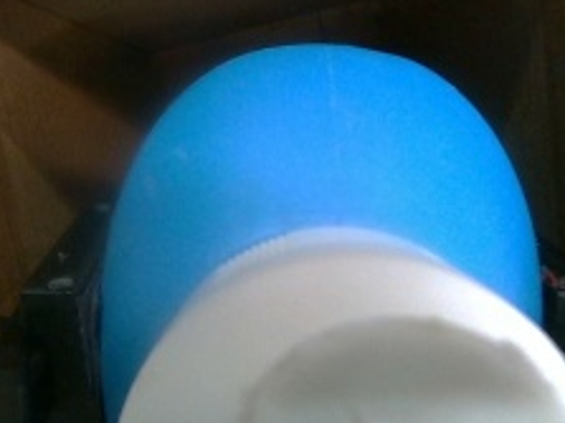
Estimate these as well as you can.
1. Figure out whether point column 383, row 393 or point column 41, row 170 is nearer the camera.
Point column 383, row 393
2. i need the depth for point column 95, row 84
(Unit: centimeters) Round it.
Approx. 13 cm
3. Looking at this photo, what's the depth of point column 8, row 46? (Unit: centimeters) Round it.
Approx. 10 cm
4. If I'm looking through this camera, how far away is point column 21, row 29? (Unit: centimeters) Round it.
Approx. 10 cm
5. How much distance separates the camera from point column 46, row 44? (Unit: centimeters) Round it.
Approx. 11 cm
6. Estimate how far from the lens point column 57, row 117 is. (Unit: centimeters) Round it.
Approx. 11 cm
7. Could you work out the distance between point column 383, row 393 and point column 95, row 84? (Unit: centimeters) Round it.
Approx. 11 cm
